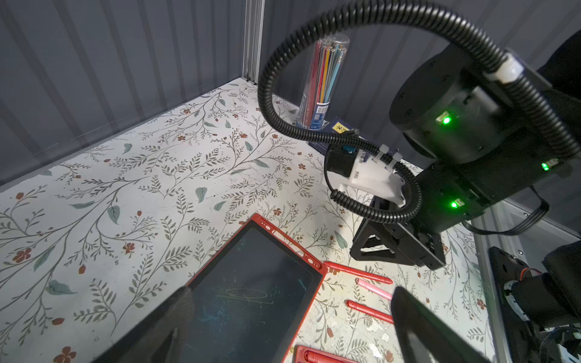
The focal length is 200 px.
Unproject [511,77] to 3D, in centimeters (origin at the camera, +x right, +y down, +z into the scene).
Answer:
(11.9, -5.2, 11.0)

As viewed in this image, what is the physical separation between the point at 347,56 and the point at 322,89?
0.550 ft

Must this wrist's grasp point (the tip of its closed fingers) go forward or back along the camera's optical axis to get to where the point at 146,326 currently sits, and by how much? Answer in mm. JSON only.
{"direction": "back", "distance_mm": 26}

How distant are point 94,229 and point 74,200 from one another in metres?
0.060

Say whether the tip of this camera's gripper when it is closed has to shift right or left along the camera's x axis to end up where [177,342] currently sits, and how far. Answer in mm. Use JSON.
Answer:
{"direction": "left", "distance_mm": 47}

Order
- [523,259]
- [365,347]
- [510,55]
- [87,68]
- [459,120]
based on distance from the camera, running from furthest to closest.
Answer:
1. [523,259]
2. [87,68]
3. [365,347]
4. [459,120]
5. [510,55]

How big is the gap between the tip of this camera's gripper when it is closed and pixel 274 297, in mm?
199

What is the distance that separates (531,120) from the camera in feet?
0.394

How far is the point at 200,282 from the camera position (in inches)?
10.23

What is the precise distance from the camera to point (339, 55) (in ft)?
1.312

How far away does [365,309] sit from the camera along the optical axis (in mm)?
285

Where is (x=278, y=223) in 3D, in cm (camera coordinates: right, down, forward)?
(-2.0, 6.7, 34.4)

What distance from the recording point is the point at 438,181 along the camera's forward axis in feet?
0.589

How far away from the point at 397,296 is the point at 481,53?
12.1 cm

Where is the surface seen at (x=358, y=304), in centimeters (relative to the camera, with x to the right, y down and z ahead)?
(9.6, 16.4, 28.7)

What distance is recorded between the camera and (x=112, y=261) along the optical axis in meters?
0.256

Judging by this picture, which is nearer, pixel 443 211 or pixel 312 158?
pixel 443 211

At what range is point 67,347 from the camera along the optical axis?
20.2cm

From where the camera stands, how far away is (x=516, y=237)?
452mm

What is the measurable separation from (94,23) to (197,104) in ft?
0.684

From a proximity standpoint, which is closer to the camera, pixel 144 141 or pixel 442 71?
pixel 442 71

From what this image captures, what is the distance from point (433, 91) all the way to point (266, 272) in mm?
266

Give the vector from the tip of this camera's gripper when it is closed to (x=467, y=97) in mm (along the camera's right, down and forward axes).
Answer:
(106, -98, 27)

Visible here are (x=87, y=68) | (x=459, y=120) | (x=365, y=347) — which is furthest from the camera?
(x=87, y=68)

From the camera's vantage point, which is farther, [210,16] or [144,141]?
[210,16]

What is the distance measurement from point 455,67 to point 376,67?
452 millimetres

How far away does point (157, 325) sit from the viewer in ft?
0.233
